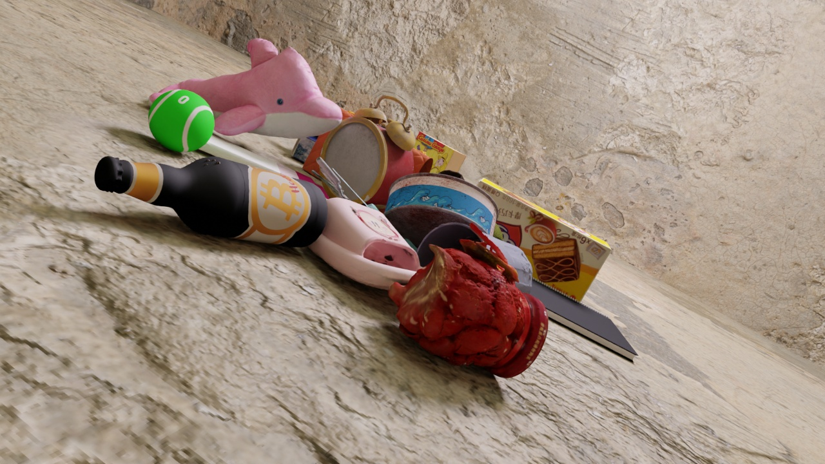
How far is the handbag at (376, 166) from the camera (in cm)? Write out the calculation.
Opposite edges: (337, 126), (428, 172)
Actual span: about 15.2 cm
Apparent span = sqrt((428 - 337)^2 + (172 - 126)^2) = 102 px
Focal length: about 590 px
Depth = focal length * actual span / apparent span = 590 * 15.2 / 102 = 87.9 cm
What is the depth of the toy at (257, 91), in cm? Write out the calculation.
Opposite edges: (149, 99), (340, 107)
Actual span: about 25.7 cm
Apparent span = sqrt((340 - 149)^2 + (107 - 99)^2) = 191 px
Depth = focal length * actual span / apparent span = 590 * 25.7 / 191 = 79.4 cm
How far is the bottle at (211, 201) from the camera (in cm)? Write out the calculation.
Opposite edges: (96, 166), (325, 225)
Actual span: about 18.0 cm
Apparent span = sqrt((325 - 96)^2 + (225 - 166)^2) = 236 px
Depth = focal length * actual span / apparent span = 590 * 18.0 / 236 = 45.0 cm
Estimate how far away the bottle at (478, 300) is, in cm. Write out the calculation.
Opposite edges: (426, 245), (537, 355)
Actual span: about 12.0 cm
Apparent span = sqrt((537 - 426)^2 + (355 - 245)^2) = 156 px
Depth = focal length * actual span / apparent span = 590 * 12.0 / 156 = 45.4 cm
